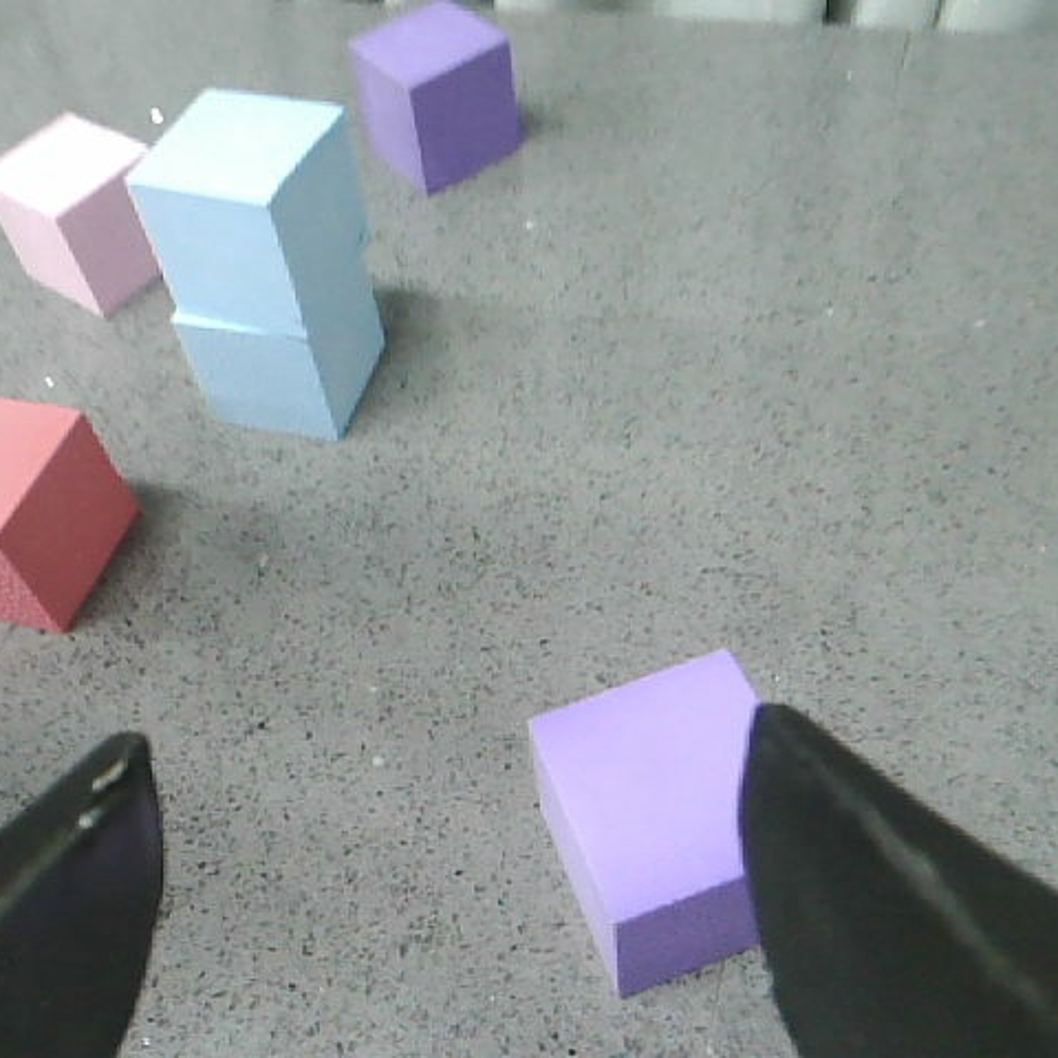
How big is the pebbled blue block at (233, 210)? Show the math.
Actual span: about 9.2 cm
Endpoints: (132, 197), (366, 227)
Span in pixels = sqrt((366 - 132)^2 + (227 - 197)^2) = 236 px
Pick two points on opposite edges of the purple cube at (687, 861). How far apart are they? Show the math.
Actual span: about 7.9 cm
Endpoints: (625, 686), (722, 956)
Span in pixels = sqrt((722 - 625)^2 + (956 - 686)^2) = 287 px
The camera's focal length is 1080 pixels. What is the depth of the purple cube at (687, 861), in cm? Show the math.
Depth = focal length * actual span / span in pixels = 1080 * 7.9 / 287 = 29.7 cm
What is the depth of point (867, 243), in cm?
49.5
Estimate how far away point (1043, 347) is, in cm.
44.2
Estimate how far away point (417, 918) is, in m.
0.331
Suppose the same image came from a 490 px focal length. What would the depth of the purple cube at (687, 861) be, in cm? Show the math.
Depth = focal length * actual span / span in pixels = 490 * 7.9 / 287 = 13.5 cm
